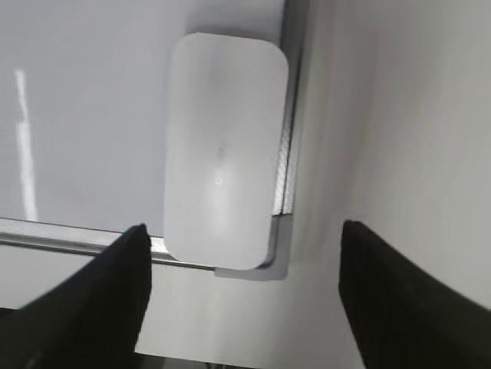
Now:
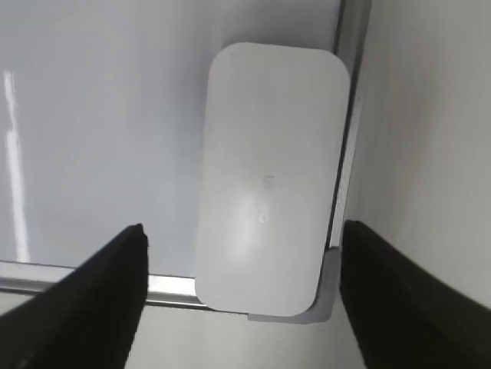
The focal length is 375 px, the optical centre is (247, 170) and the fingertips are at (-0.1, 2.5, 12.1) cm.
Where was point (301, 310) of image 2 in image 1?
[254, 265]
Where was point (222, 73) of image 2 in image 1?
[182, 58]
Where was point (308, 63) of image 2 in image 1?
[254, 51]
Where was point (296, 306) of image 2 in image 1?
[250, 260]
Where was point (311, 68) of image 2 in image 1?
[256, 55]
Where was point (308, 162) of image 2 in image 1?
[255, 135]
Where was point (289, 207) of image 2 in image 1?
[240, 174]
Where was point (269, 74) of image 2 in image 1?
[222, 60]
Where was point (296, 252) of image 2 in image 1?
[249, 214]
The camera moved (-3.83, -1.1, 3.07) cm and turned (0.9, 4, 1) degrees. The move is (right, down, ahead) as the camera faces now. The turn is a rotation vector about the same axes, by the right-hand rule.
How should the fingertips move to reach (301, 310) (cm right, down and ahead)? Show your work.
Same point in image 1: (254, 265)
Lens distortion: small
Corrected for the turn = (254, 265) rotated by (-0.9, -4, -1) degrees = (229, 271)
Disparity in x = 229 - 301 = -72 px
Pixels from centre = 229 - 247 = -18 px
Depth = (focal length * move right - pixels from centre * move ahead) / disparity = (375 * (-3.83) - (-18) * 3.07) / (-72) = (-1436.25 - (-55.26)) / (-72) = -1380.99 / (-72) = 19.2 cm
Right of the camera = (x - centre x) * depth / focal length = (301 - 247) * 19.2 / 375 = 2.8 cm
Down from the camera = (y - centre y) * depth / focal length = (310 - 170) * 19.2 / 375 = 7.2 cm
Offset = (right, down, depth) - fingertips = (2.8, 7.2, 19.2) - (-0.1, 2.5, 12.1) = (2.9, 4.7, 7.1) cm
Would the fingertips close on that exact spot? no
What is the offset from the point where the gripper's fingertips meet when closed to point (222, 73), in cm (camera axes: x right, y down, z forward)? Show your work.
Same point in image 1: (182, 58)
Lens distortion: small
Corrected for the turn = (182, 58) rotated by (-0.9, -4, -1) degrees = (153, 64)
Disparity in x = 153 - 222 = -69 px
Pixels from centre = 153 - 247 = -94 px
Depth = (focal length * move right - pixels from centre * move ahead) / disparity = (375 * (-3.83) - (-94) * 3.07) / (-69) = (-1436.25 - (-288.58)) / (-69) = -1147.67 / (-69) = 16.6 cm
Right of the camera = (x - centre x) * depth / focal length = (222 - 247) * 16.6 / 375 = -1.1 cm
Down from the camera = (y - centre y) * depth / focal length = (73 - 170) * 16.6 / 375 = -4.3 cm
Offset = (right, down, depth) - fingertips = (-1.1, -4.3, 16.6) - (-0.1, 2.5, 12.1) = (-1.0, -6.8, 4.5) cm
Would the fingertips close on that exact spot? no
